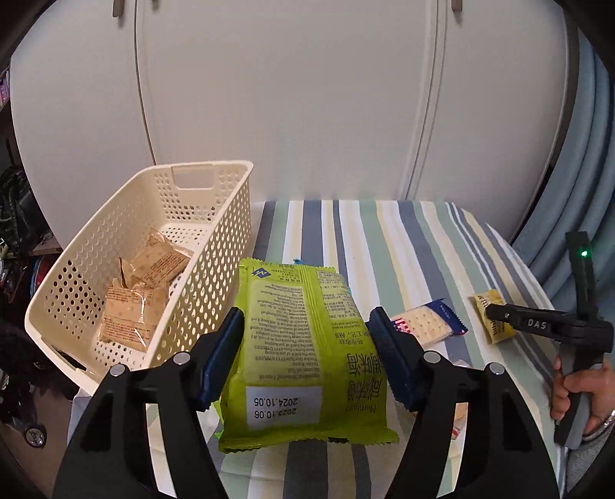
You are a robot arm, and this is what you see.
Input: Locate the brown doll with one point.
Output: Brown doll not found
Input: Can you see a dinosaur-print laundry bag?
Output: No
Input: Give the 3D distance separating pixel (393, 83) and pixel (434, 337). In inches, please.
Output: 13.9 in
